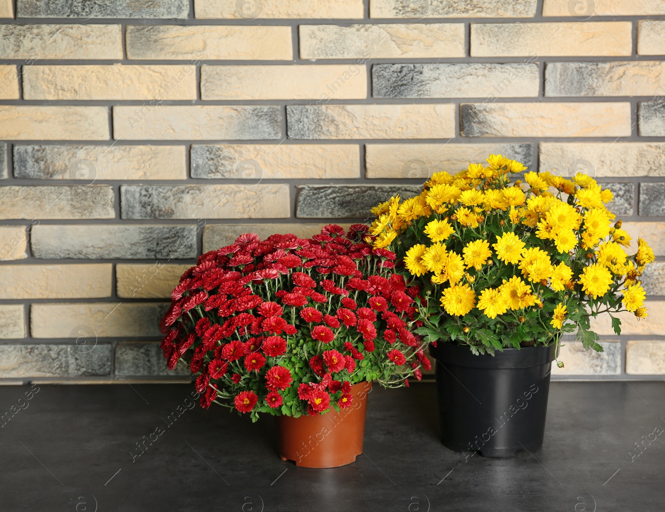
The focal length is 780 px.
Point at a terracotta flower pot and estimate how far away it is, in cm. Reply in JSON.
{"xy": [325, 434], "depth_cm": 95.8}
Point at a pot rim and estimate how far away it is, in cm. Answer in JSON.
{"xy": [495, 361], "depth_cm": 96.6}
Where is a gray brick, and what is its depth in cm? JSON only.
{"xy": [205, 201], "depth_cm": 121.7}
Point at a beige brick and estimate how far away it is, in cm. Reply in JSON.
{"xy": [109, 82], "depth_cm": 119.9}
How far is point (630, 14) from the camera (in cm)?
118.7
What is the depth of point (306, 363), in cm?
91.3
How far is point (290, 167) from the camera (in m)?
1.214
